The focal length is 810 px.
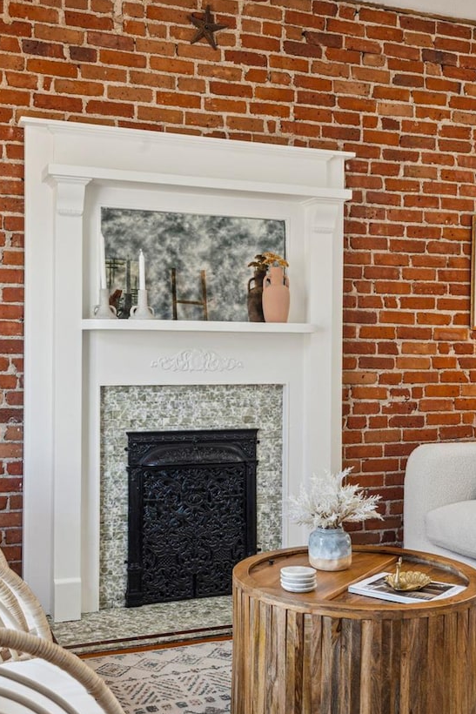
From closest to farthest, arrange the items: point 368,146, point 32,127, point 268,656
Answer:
1. point 268,656
2. point 32,127
3. point 368,146

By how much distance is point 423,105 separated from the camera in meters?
4.46

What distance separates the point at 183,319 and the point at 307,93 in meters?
1.36

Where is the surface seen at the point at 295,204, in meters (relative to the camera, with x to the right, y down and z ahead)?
(0.29, -0.76, 4.08)

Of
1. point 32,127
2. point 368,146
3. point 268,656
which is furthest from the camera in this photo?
point 368,146

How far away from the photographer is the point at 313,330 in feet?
13.1

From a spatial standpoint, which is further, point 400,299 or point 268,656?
point 400,299

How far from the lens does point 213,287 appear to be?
3925 mm

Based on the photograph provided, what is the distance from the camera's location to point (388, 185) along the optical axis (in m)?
4.38

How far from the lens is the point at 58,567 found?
3541 millimetres

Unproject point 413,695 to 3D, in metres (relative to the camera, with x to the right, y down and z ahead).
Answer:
(0.48, 0.92, 2.21)

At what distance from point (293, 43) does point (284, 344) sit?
153 cm

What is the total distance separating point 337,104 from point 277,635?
289cm

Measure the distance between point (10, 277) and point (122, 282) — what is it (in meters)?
0.50

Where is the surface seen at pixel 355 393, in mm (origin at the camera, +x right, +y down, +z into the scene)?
(622, 191, 4309)

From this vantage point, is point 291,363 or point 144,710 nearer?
point 144,710

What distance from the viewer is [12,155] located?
11.8 feet

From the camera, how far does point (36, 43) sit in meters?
3.65

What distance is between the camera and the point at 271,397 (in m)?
4.04

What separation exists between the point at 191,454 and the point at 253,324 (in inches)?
26.7

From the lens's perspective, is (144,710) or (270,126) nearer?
(144,710)

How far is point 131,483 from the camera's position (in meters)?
3.73

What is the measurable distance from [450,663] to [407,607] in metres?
0.20
